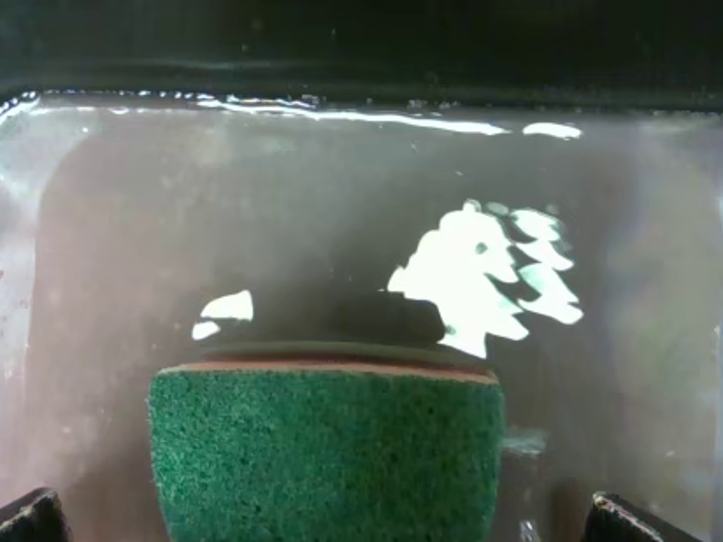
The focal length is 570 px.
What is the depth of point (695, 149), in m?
0.11
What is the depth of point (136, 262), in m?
0.12
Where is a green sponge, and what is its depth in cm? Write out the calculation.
Pixel: (323, 462)
Edges: (160, 496), (493, 496)
Span in the image = 493 - 160 = 333 px
Physical span ≈ 5.1 cm
Distance from the camera = focal length * physical span / span in the image = 570 * 5.1 / 333 = 8.7 cm
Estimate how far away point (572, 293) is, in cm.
11.0
